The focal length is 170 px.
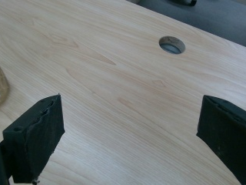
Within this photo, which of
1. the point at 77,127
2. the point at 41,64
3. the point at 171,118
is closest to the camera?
the point at 77,127

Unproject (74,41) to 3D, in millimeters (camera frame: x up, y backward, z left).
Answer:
(88, -285, 83)

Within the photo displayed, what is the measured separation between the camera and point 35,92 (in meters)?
0.220

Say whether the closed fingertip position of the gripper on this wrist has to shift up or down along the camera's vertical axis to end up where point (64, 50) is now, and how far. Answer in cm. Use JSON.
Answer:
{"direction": "up", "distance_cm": 7.5}

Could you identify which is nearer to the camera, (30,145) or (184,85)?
(30,145)

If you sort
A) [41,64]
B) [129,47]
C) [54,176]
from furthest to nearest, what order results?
1. [129,47]
2. [41,64]
3. [54,176]

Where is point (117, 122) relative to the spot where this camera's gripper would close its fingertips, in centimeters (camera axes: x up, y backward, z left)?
(-3.1, -9.8, 1.2)

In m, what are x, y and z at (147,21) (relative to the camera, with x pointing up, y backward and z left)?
(0.145, -0.344, -0.051)

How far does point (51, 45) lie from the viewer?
0.272 m

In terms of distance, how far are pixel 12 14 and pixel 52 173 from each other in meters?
0.300

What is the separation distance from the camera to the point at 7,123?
19.1 centimetres

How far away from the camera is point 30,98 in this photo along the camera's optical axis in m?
0.214

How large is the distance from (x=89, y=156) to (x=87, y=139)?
2.0 cm

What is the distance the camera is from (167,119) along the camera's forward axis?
0.731ft

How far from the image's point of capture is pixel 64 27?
30.2 centimetres

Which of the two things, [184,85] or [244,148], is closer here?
[244,148]

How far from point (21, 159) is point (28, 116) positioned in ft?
0.056

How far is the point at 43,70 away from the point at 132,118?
14.8cm

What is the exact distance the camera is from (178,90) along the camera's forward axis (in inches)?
9.97

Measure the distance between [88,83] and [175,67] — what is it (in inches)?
5.77

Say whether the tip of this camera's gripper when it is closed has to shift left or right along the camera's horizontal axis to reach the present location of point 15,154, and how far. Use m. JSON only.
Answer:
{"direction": "left", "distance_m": 0.044}

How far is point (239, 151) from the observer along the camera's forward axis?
69 mm

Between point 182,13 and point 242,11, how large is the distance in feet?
2.158

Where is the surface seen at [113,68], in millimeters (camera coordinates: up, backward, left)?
(38, -262, 15)

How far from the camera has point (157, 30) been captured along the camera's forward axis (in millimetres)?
332

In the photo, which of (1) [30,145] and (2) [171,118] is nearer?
(1) [30,145]

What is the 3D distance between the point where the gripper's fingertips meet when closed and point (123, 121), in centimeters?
10.4
